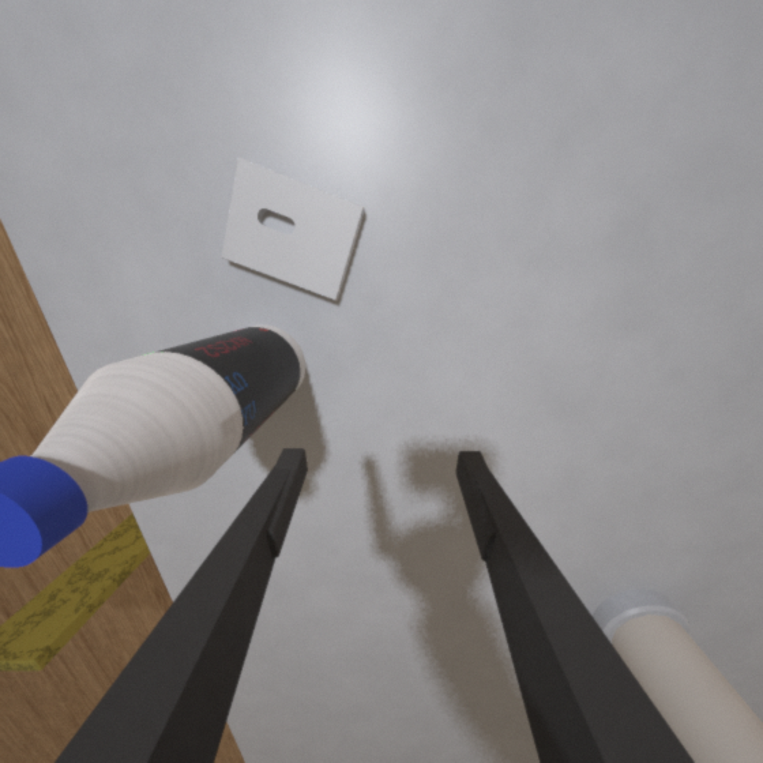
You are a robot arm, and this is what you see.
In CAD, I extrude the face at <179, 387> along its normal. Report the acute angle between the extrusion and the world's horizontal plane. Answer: 30 degrees
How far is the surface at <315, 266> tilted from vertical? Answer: 90 degrees
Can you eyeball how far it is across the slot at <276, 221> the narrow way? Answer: 1 centimeter
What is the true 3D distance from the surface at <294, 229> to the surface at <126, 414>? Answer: 17 centimeters
